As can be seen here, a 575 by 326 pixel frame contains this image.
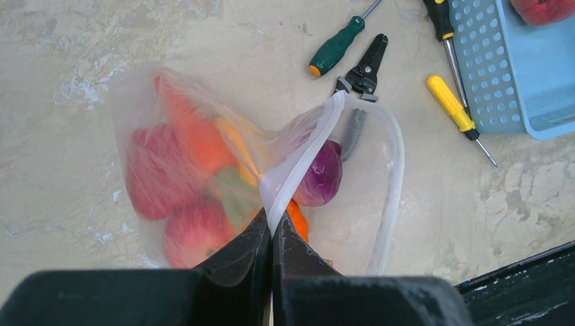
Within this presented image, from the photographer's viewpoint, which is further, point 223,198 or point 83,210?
point 83,210

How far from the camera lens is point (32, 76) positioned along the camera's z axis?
0.314 metres

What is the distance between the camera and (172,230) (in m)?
0.265

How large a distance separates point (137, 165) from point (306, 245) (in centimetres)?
23.4

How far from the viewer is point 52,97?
317mm

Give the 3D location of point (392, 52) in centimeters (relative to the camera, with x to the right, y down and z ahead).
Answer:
(13.2, -13.9, 37.1)

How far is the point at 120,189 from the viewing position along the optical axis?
1.078 ft

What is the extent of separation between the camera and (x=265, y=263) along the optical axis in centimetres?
7.9

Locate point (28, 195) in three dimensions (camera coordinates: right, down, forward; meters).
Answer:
(-0.276, 0.034, 0.315)

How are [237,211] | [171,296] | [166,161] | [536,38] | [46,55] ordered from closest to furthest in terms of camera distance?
1. [171,296]
2. [237,211]
3. [166,161]
4. [46,55]
5. [536,38]

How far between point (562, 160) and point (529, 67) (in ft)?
0.461

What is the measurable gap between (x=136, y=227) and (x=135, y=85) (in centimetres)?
15.8

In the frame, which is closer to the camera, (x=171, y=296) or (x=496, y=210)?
(x=171, y=296)

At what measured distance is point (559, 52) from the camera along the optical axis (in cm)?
40.1

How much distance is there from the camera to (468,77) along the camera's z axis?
0.364 metres

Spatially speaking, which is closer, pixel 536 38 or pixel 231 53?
pixel 231 53

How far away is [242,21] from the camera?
344 millimetres

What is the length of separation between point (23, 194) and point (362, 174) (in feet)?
1.239

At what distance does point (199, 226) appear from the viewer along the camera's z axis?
255 millimetres

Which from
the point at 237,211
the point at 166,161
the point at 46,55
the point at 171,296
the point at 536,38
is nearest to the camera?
the point at 171,296

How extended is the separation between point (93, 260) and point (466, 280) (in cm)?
46.3

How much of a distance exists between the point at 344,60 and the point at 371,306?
14.30 inches

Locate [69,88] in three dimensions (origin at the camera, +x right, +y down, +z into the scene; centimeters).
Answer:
(-23.5, -8.0, 31.9)
